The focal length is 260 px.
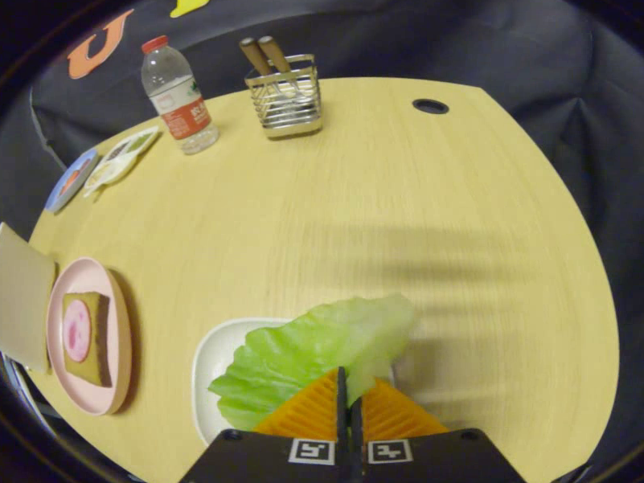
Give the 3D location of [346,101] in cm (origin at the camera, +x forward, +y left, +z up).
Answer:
(34.7, -2.9, 25.1)

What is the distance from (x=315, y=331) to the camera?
14.9 cm

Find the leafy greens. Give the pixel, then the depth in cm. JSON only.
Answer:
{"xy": [309, 354], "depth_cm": 14.3}

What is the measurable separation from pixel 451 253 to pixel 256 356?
16.7cm

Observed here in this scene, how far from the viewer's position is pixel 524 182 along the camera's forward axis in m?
0.222

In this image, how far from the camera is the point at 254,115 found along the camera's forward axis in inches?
14.35

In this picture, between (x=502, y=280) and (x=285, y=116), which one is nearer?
(x=502, y=280)

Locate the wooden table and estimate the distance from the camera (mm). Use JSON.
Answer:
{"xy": [350, 204], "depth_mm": 228}

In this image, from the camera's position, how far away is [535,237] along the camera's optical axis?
0.182m

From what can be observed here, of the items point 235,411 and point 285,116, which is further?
point 285,116

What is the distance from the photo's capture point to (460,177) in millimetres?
234

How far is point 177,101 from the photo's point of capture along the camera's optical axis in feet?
0.778

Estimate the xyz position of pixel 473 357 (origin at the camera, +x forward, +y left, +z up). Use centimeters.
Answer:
(13.5, -10.0, -8.9)

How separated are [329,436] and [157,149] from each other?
1.673 feet

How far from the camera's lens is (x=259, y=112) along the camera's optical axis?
273 millimetres

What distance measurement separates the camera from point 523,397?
0.105 metres

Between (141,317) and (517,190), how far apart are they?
40.9 centimetres

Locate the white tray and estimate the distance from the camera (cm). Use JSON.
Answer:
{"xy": [209, 357], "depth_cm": 15.8}

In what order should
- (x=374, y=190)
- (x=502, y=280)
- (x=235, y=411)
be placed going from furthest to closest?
(x=374, y=190)
(x=502, y=280)
(x=235, y=411)

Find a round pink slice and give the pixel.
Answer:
(75, 331)

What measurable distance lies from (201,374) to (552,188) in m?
0.417
